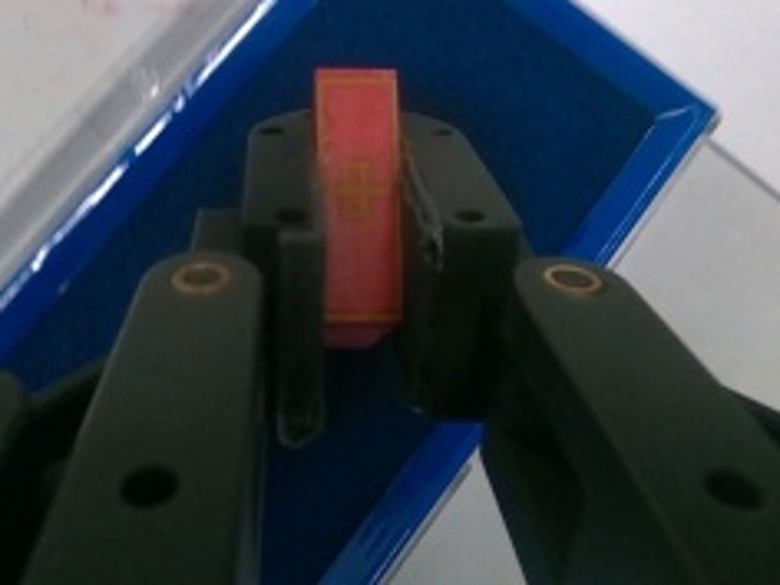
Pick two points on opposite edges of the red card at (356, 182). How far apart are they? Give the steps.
Physical size: about 4.1 cm
Endpoints: (356, 67), (356, 345)
Apparent size = 345 - 67 = 278 px
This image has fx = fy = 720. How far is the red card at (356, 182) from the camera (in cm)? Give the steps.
Distance from the camera = focal length * physical size / apparent size = 720 * 4.1 / 278 = 10.6 cm
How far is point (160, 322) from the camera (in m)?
0.072
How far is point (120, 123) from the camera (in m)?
0.147
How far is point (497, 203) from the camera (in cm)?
9.0
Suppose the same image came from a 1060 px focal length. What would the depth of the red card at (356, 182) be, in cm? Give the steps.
Distance from the camera = focal length * physical size / apparent size = 1060 * 4.1 / 278 = 15.6 cm
